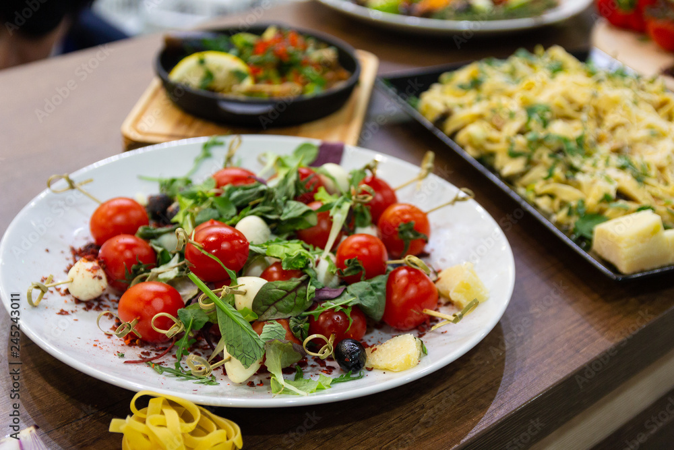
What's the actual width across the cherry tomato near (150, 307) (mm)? 33 mm
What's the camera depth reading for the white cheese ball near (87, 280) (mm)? 450 mm
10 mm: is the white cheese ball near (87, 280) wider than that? Yes
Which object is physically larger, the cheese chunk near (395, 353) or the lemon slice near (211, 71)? The lemon slice
